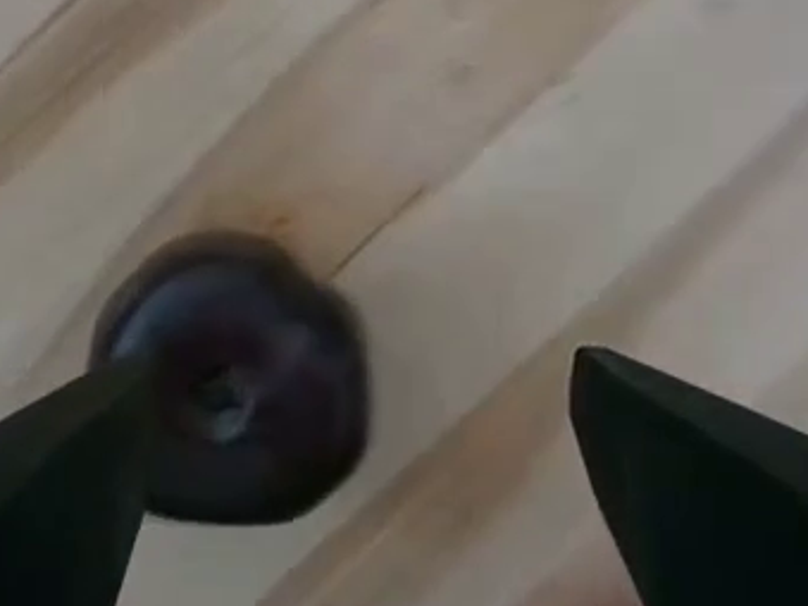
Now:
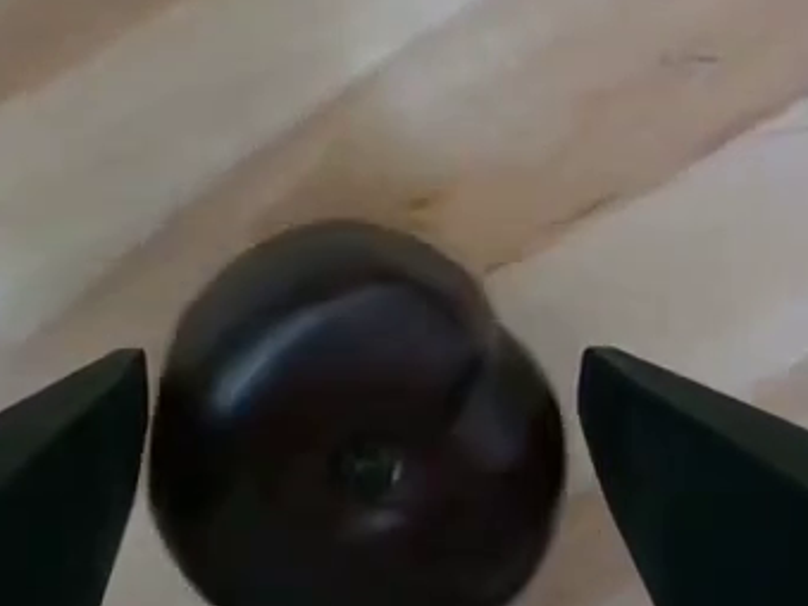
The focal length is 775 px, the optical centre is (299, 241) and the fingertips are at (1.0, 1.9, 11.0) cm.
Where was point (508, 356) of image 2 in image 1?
[316, 309]
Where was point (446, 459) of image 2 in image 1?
[267, 380]
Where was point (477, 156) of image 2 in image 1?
[318, 175]
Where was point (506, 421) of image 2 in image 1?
[311, 348]
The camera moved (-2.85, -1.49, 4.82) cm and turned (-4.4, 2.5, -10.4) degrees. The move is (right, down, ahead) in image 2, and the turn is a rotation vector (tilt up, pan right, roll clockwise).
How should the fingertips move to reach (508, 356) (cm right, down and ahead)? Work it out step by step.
In image 1: (316, 309)
Lens distortion: small
Without the rotation = (316, 309) rotated by (4.4, -2.5, 10.4) degrees = (275, 249)
Shift in x = 275 − 508 = -233 px
Pixels from centre = 275 − 299 = -24 px
Depth = (focal length × move right − pixels from centre × move ahead) / shift = (775 × (-2.85) − (-24) × 4.82) / (-233) = (-2208.75 − (-115.68)) / (-233) = -2093.07 / (-233) = 9.0 cm
Right of the camera = (x − centre x) × depth / focal length = (508 − 299) × 9.0 / 775 = 2.4 cm
Down from the camera = (y − centre y) × depth / focal length = (356 − 241) × 9.0 / 775 = 1.3 cm
Offset = (right, down, depth) − fingertips = (2.4, 1.3, 9.0) − (1.0, 1.9, 11.0) = (1.4, -0.6, -2.0) cm
Between the fingers? maybe
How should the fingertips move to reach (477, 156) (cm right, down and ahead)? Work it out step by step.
In image 1: (318, 175)
Lens distortion: small
Without the rotation = (318, 175) rotated by (4.4, -2.5, 10.4) degrees = (301, 116)
Shift in x = 301 − 477 = -176 px
Pixels from centre = 301 − 299 = 2 px
Depth = (focal length × move right − pixels from centre × move ahead) / shift = (775 × (-2.85) − 2 × 4.82) / (-176) = (-2208.75 − 9.64) / (-176) = -2218.39 / (-176) = 12.6 cm
Right of the camera = (x − centre x) × depth / focal length = (477 − 299) × 12.6 / 775 = 2.9 cm
Down from the camera = (y − centre y) × depth / focal length = (156 − 241) × 12.6 / 775 = -1.4 cm
Offset = (right, down, depth) − fingertips = (2.9, -1.4, 12.6) − (1.0, 1.9, 11.0) = (1.9, -3.3, 1.6) cm
Between the fingers? no
